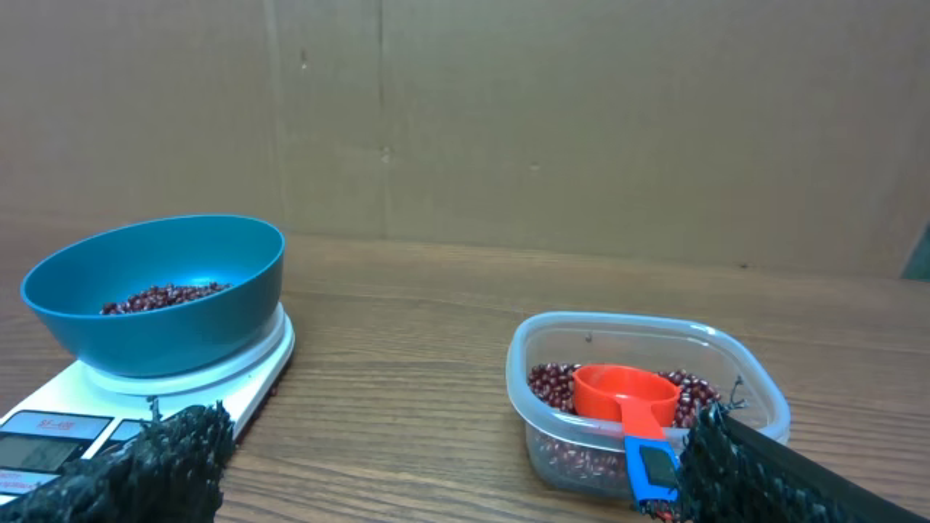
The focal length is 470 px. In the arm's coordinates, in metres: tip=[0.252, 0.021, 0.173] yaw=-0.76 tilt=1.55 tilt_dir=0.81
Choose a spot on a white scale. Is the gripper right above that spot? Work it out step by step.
White scale: at (73, 422)
Where the gripper would land: below the image
Error right in the image ≈ -0.252 m
Error up in the image ≈ 0.158 m
Image right, in the arm's axes = (cos(yaw), sin(yaw)) = (cos(-0.76), sin(-0.76)) = (0.725, -0.689)
Image up, in the arm's axes = (-sin(yaw), cos(yaw)) = (0.689, 0.725)
Move = error right * image right + error up * image up = -0.252 * (0.725, -0.689) + 0.158 * (0.689, 0.725) = (-0.074, 0.288) m
Target = tip + move = (0.252, 0.021) + (-0.074, 0.288) = (0.178, 0.309) m
Length of the move = sqrt((-0.074)^2 + 0.288^2) = 0.297 m
Lined up (within 0.02 m)? 0.297 >= 0.02, so no
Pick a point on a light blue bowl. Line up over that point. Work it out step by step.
Light blue bowl: at (185, 249)
Where the gripper would land: below the image
Error right in the image ≈ -0.247 m
Error up in the image ≈ 0.310 m
Image right, in the arm's axes = (cos(yaw), sin(yaw)) = (cos(-0.76), sin(-0.76)) = (0.725, -0.689)
Image up, in the arm's axes = (-sin(yaw), cos(yaw)) = (0.689, 0.725)
Move = error right * image right + error up * image up = -0.247 * (0.725, -0.689) + 0.310 * (0.689, 0.725) = (0.035, 0.395) m
Target = tip + move = (0.252, 0.021) + (0.035, 0.395) = (0.287, 0.416) m
Length of the move = sqrt(0.035^2 + 0.395^2) = 0.397 m
Lined up to begin with (within 0.02 m)? 0.397 >= 0.02, so no
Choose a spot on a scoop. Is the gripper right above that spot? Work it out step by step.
Scoop: at (631, 384)
Where the gripper would land: below the image
Error right in the image ≈ 0.119 m
Error up in the image ≈ 0.183 m
Image right, in the arm's axes = (cos(yaw), sin(yaw)) = (cos(-0.76), sin(-0.76)) = (0.725, -0.689)
Image up, in the arm's axes = (-sin(yaw), cos(yaw)) = (0.689, 0.725)
Move = error right * image right + error up * image up = 0.119 * (0.725, -0.689) + 0.183 * (0.689, 0.725) = (0.212, 0.051) m
Target = tip + move = (0.252, 0.021) + (0.212, 0.051) = (0.464, 0.072) m
Length of the move = sqrt(0.212^2 + 0.051^2) = 0.218 m
Lined up (within 0.02 m)? 0.218 >= 0.02, so no
